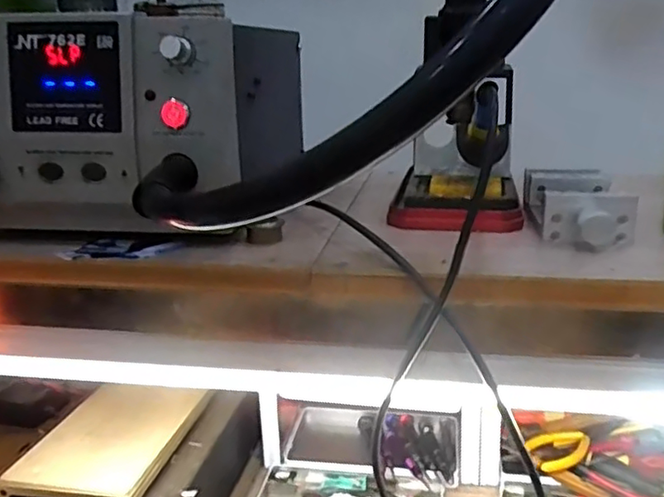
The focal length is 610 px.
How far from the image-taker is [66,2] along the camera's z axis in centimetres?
44.6

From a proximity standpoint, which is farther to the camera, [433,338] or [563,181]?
[563,181]

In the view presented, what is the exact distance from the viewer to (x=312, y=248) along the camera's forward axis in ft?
1.265

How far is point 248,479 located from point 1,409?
0.279 metres

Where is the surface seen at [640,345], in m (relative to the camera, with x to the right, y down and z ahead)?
(0.173, 0.054, 0.334)

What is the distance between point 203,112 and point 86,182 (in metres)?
0.083

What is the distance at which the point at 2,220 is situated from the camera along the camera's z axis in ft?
1.308

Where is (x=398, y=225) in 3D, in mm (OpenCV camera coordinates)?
(47, -16, 423)

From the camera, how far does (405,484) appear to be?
24.05 inches

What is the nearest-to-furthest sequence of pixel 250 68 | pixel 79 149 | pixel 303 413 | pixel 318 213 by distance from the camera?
1. pixel 79 149
2. pixel 250 68
3. pixel 318 213
4. pixel 303 413

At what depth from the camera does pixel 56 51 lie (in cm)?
35.4

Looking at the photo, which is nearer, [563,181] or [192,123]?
[192,123]

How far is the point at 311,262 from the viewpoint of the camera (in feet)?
1.186

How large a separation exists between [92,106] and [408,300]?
21.7 cm

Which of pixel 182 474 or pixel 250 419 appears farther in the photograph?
pixel 250 419

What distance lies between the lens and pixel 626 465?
22.93 inches

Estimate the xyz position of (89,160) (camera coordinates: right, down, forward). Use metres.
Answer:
(-0.143, -0.053, 0.367)

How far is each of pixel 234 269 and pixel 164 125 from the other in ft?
0.309

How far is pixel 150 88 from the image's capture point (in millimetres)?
355

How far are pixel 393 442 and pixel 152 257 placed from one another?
15.46 inches

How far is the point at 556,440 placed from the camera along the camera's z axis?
617mm

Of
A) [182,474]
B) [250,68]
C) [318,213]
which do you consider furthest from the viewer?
[182,474]

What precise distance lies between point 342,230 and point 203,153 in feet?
0.351
